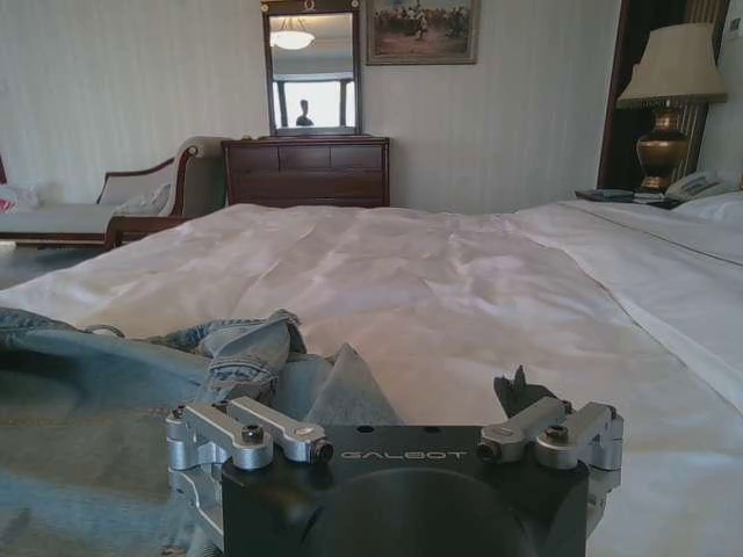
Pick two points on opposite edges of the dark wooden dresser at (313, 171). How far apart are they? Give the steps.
Physical span ~ 113.2 cm
Endpoints: (226, 171), (388, 171)
Span in pixels = 388 - 226 = 162 px
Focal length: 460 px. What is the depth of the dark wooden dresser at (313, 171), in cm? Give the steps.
Distance = focal length * physical span / span in pixels = 460 * 113.2 / 162 = 321.4 cm
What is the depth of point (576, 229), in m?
1.080
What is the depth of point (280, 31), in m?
3.295
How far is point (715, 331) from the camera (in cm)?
53.3
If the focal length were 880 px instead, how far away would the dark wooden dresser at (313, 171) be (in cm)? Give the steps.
Distance = focal length * physical span / span in pixels = 880 * 113.2 / 162 = 614.9 cm
